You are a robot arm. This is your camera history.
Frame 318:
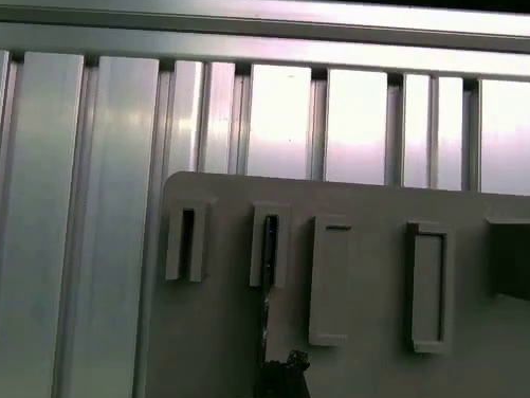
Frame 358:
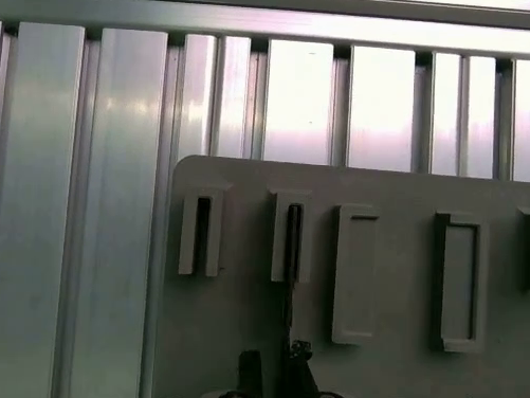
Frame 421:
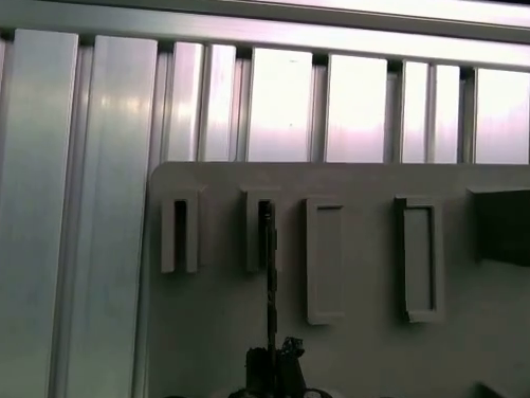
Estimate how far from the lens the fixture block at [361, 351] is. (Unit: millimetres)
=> About 208 mm.
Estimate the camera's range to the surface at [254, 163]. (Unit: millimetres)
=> About 203 mm.
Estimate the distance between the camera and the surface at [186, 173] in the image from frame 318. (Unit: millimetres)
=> About 196 mm.
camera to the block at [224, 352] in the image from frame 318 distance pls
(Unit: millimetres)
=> About 189 mm.
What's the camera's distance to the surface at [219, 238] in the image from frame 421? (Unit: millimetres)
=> About 201 mm.
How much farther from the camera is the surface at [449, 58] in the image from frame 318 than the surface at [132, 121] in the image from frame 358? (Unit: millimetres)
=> 29 mm.
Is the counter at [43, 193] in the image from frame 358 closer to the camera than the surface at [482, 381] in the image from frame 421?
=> Yep.
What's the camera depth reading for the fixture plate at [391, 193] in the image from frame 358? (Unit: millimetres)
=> About 193 mm.
